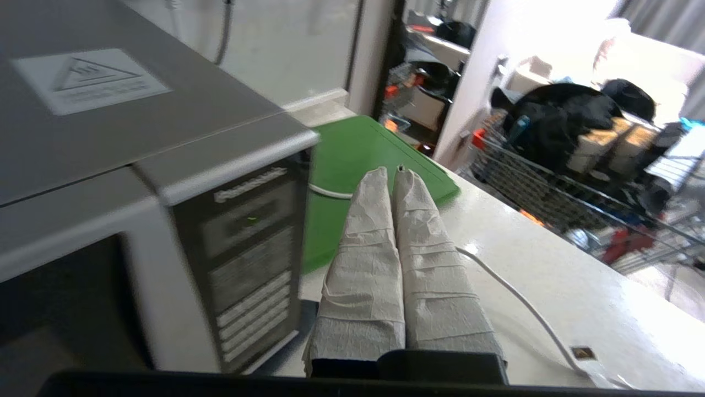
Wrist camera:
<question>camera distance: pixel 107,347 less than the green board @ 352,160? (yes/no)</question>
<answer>yes</answer>
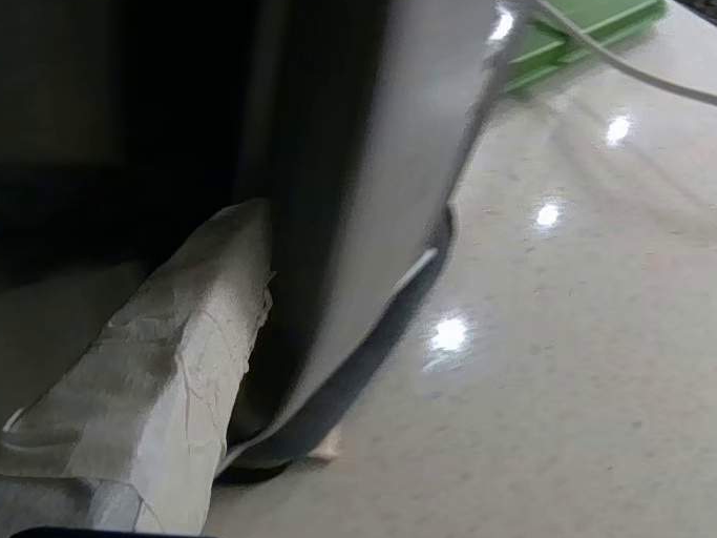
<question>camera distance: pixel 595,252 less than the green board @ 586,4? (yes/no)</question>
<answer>yes</answer>
